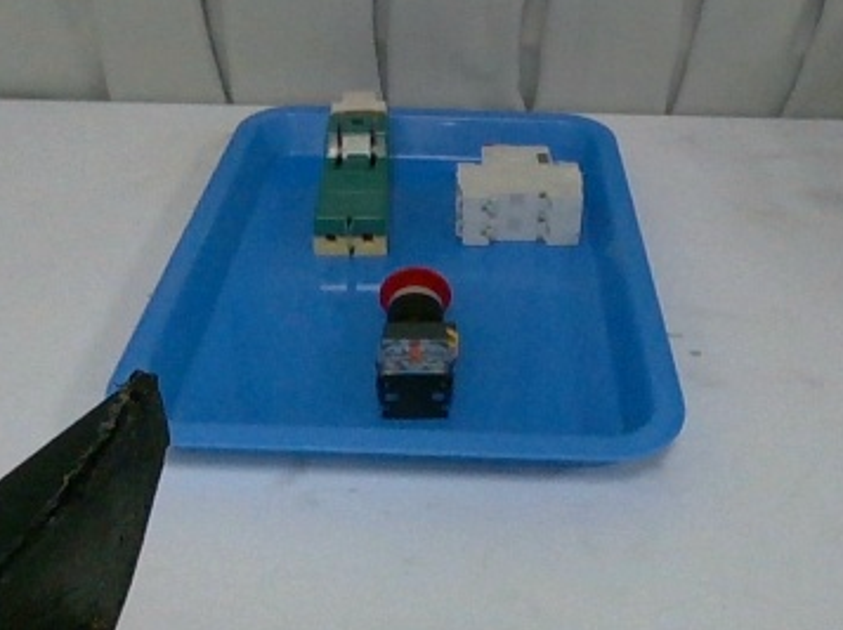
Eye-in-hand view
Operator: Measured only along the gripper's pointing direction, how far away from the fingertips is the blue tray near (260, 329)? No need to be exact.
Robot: Only counting the approach direction, the blue tray is forward of the fingertip plane by 13 in.
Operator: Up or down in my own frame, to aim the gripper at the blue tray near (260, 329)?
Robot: For pointing at the blue tray near (260, 329), the required vertical shift in gripper coordinates is down.
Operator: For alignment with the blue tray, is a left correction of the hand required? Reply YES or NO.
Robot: YES
